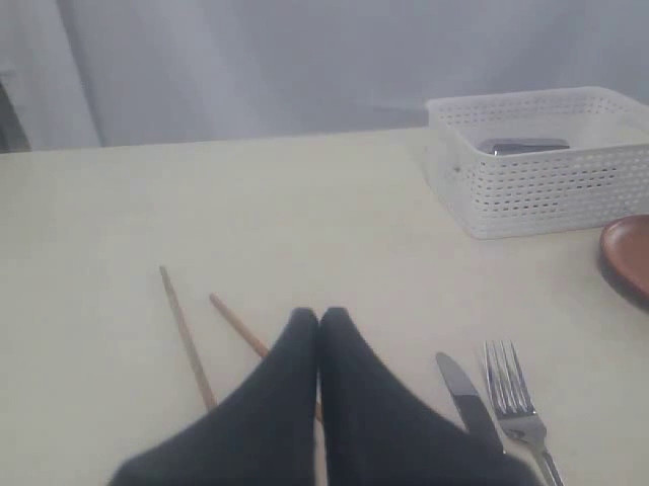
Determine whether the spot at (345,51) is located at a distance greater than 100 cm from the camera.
no
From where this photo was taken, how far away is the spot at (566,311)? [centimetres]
Measured from the camera, the spot at (566,311) is 38.9 cm away.
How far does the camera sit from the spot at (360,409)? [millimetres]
The spot at (360,409) has a depth from the camera of 73 mm.
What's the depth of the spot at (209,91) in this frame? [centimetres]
The estimated depth of the spot at (209,91) from the camera is 80.1 cm.
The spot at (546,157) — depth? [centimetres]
Seen from the camera, the spot at (546,157) lies at a depth of 42.8 cm.
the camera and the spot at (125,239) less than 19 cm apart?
no
